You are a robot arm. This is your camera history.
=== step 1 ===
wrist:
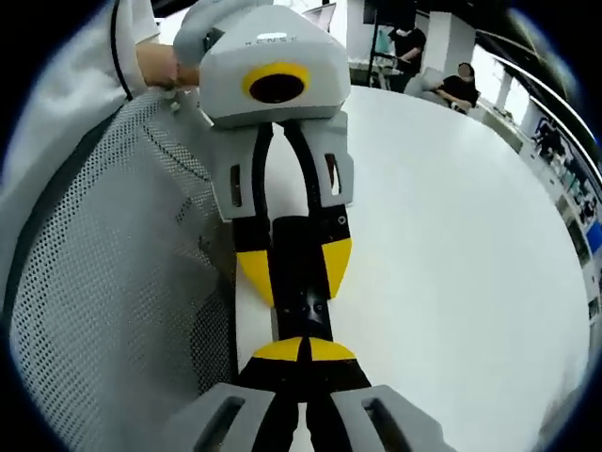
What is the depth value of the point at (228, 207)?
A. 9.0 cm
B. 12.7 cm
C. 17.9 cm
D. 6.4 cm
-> B
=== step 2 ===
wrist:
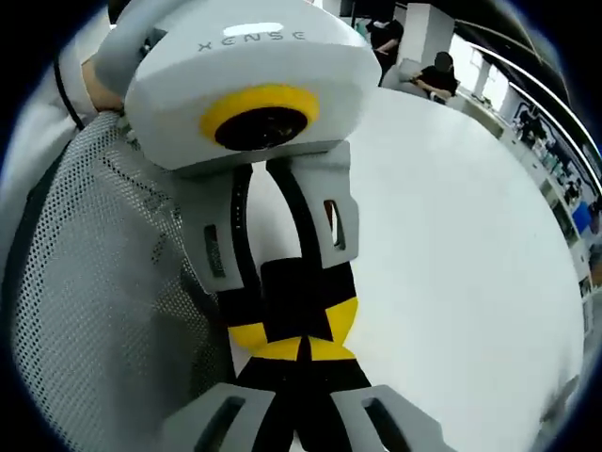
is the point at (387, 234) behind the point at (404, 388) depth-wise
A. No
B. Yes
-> B
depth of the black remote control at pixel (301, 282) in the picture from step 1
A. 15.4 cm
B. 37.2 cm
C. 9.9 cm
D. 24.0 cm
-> A
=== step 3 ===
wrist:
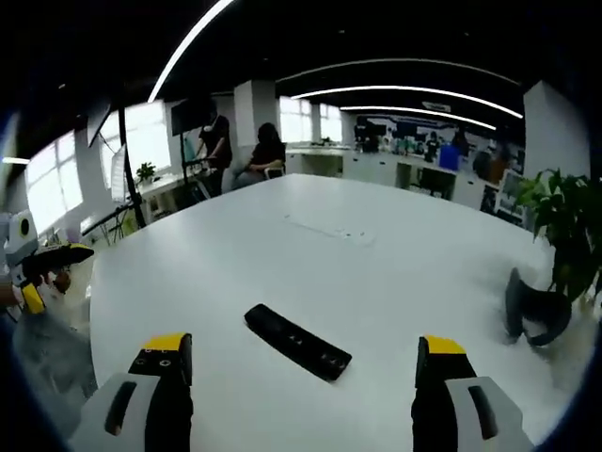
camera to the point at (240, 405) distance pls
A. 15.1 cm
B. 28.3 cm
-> A
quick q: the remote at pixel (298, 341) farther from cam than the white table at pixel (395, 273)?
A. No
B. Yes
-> A
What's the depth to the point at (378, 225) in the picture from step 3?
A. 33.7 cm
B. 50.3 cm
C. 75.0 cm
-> B
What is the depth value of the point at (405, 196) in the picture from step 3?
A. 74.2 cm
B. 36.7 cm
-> A
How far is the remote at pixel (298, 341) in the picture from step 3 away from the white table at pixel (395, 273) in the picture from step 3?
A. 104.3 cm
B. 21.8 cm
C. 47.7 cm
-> B
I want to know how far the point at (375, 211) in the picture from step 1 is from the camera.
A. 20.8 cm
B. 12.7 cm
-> A
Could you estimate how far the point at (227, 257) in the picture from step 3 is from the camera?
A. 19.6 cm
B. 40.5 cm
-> B
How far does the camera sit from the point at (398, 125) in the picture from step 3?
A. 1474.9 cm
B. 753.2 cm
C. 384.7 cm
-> C
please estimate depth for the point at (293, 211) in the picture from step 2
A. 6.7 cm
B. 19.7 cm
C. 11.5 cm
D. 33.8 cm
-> C
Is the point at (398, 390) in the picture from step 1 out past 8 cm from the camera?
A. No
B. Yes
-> B
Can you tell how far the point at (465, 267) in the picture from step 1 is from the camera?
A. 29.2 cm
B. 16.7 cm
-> B
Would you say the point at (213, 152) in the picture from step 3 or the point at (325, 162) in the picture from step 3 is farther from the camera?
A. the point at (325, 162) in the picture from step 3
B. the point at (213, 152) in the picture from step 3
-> A
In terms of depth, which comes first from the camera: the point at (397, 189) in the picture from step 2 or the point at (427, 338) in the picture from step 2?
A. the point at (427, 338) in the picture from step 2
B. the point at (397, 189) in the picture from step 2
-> A
